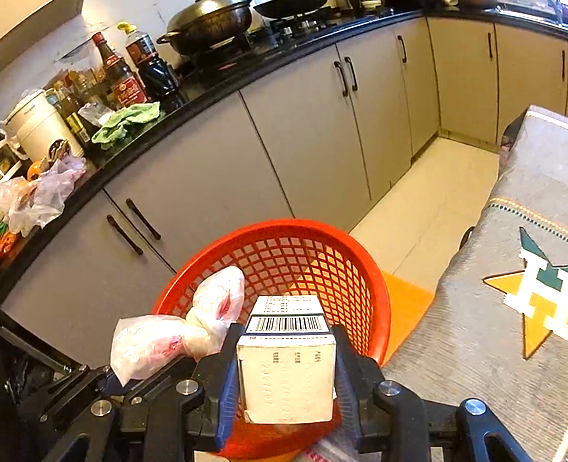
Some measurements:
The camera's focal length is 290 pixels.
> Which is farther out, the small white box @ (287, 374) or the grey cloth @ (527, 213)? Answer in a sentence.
The grey cloth lies farther out.
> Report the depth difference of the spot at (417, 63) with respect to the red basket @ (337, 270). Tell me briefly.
About 33.7 in further away.
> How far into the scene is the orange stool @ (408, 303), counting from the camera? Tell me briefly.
Looks like 13.6 in.
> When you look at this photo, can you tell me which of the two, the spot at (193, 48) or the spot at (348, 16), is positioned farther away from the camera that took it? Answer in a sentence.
I think the spot at (348, 16).
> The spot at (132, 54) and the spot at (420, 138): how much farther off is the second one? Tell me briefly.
Roughly 28.6 in farther from the camera.
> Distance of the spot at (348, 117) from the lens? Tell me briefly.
36.9 in from the camera.
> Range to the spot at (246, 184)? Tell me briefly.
Maybe 30.4 in.
